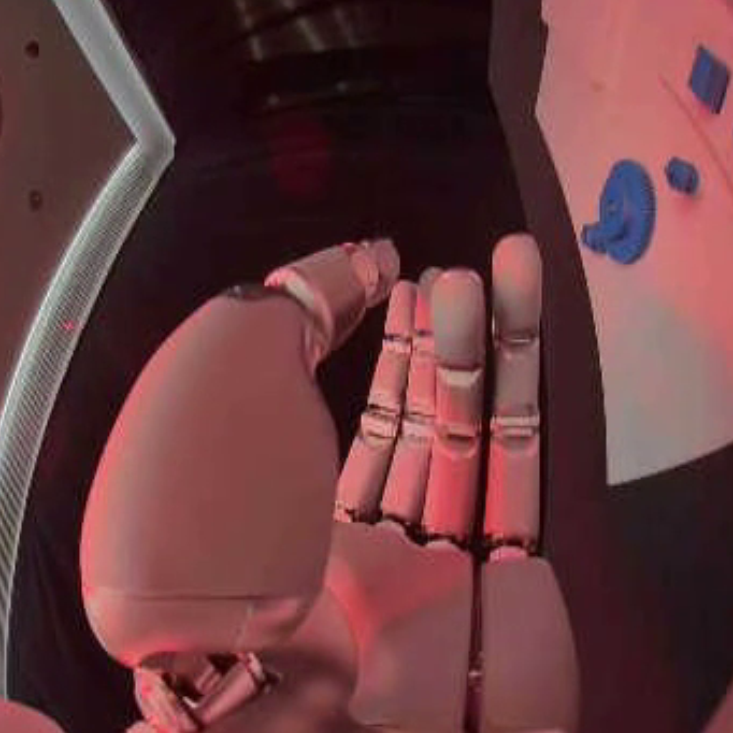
**camera to point (76, 222) distance pls**
0.771 m.

**Checking: how far is point (89, 200) from my camera right now?**
0.801 m.

**Please estimate how far point (76, 222) lies from point (125, 226).**
0.231 m.

**What's the camera's distance to point (80, 282)?**
0.815 m.

**How far away does point (125, 226) sit from the point where this was shot?**
0.946 m.

**What's the z-distance of point (121, 241) from the camera?**
0.944 m.

**Range to point (87, 142)?**
0.702 m.

